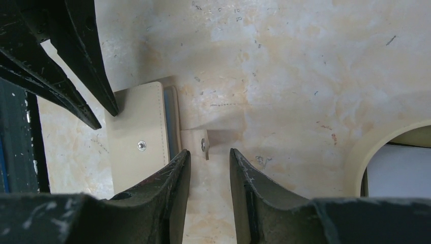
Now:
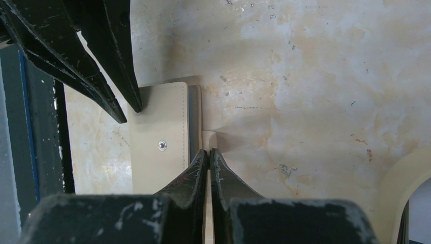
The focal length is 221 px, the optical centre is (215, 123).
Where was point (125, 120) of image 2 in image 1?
[100, 126]
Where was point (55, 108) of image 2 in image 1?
[28, 121]
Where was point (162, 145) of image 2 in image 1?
[141, 145]
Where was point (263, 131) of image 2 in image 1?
[238, 126]
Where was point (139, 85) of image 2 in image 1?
[114, 89]
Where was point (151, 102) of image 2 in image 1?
[128, 105]
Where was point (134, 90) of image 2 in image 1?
[108, 93]
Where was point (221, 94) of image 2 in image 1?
[196, 93]
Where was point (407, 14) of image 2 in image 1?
[352, 13]
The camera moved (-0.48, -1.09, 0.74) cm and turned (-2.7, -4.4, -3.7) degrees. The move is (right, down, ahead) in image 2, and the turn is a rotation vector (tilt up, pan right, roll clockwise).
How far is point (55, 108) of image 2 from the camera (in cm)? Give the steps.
In image 1: (28, 121)
Lens distortion: small
With the camera's turn undone = (28, 121) rotated by (2.7, 4.4, 3.7) degrees = (56, 100)
Disparity in y = 100 − 108 = -8 px, too small to triangulate
Depth ≈ 28.5 cm
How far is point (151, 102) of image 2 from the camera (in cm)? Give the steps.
In image 1: (128, 105)
Lens distortion: small
With the camera's turn undone = (128, 105) rotated by (2.7, 4.4, 3.7) degrees = (148, 90)
Disparity in y = 90 − 102 = -12 px
Pixels from centre = 90 − 123 = -33 px
Depth = (focal length × move down − pixels from centre × move ahead) ÷ disparity = (221 × (-1.09) − (-33) × 0.74) ÷ (-12) = (-240.89 − (-24.42)) ÷ (-12) = -216.47 ÷ (-12) = 18.0 cm
